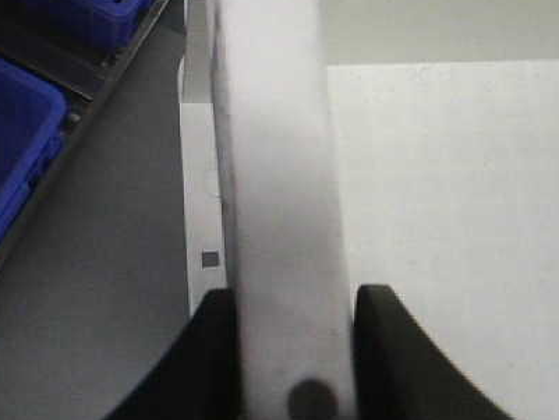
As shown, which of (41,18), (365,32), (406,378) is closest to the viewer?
(406,378)

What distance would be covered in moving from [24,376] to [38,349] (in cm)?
4.1

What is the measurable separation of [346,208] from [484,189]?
6.7 centimetres

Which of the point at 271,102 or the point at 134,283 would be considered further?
the point at 134,283

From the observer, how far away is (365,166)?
0.337 m

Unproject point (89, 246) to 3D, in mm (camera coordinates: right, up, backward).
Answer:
(-301, -57, -1113)

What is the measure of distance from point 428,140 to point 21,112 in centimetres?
80.3

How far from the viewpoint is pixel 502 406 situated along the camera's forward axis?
0.765 ft

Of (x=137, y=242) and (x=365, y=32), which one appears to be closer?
(x=365, y=32)

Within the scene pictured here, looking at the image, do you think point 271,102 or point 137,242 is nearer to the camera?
point 271,102

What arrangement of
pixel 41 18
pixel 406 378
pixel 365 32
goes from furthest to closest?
pixel 41 18 → pixel 365 32 → pixel 406 378

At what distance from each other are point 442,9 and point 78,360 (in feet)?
3.074

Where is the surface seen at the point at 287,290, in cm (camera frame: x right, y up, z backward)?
(0.1, -1.1, -9.5)

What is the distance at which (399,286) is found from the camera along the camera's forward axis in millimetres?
235

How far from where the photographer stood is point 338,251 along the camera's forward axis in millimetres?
96

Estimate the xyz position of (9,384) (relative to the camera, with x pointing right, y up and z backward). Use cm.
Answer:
(-40.0, -25.7, -106.1)

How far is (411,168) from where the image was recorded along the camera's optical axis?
1.103 ft

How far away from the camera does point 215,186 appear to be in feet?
0.990

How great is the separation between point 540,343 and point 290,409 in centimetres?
25.9

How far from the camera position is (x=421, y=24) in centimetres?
30.3

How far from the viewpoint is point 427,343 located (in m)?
0.097

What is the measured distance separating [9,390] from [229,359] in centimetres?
106.5

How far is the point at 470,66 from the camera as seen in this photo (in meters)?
0.342
